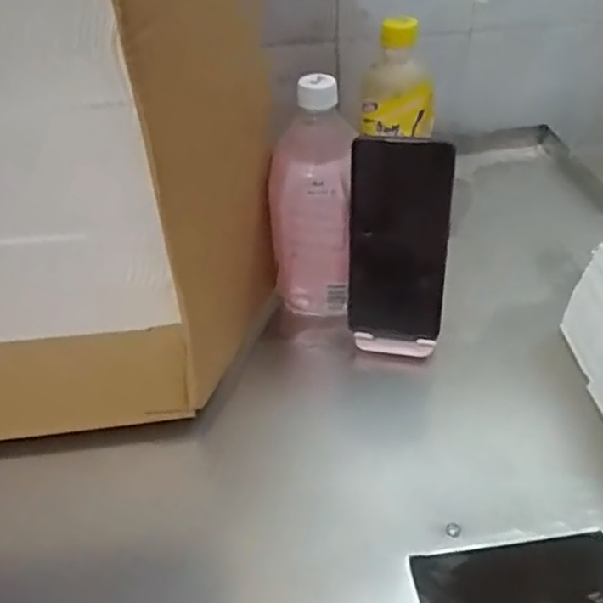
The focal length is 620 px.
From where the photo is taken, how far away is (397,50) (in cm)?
51.8

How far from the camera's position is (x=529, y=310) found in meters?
0.547

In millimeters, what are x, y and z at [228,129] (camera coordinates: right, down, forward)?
(-47, -111, 400)

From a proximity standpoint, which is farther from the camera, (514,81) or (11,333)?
(514,81)

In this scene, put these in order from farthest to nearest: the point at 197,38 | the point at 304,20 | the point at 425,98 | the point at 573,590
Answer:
the point at 304,20
the point at 425,98
the point at 573,590
the point at 197,38

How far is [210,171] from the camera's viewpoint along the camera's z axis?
15.50 inches

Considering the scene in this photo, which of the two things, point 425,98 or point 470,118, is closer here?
point 425,98

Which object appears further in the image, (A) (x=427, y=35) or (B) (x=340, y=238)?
(A) (x=427, y=35)

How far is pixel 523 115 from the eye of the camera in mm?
763

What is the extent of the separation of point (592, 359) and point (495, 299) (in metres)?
0.107

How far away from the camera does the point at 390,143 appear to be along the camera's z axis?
0.453 meters

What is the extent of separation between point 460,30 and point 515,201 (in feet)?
0.673

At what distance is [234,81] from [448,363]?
284 millimetres

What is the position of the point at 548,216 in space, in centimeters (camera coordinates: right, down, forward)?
(26.3, -9.0, 66.2)

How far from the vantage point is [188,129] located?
14.30 inches

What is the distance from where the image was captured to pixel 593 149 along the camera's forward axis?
79.7 cm

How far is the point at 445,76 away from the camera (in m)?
0.732

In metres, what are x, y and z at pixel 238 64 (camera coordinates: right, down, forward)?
(-0.040, -0.151, 0.396)

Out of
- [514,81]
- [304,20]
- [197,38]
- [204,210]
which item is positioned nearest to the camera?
[197,38]

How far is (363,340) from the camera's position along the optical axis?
0.529 metres

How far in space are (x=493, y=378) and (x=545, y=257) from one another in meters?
0.168

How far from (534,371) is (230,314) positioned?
0.249 metres

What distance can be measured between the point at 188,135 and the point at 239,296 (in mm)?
156
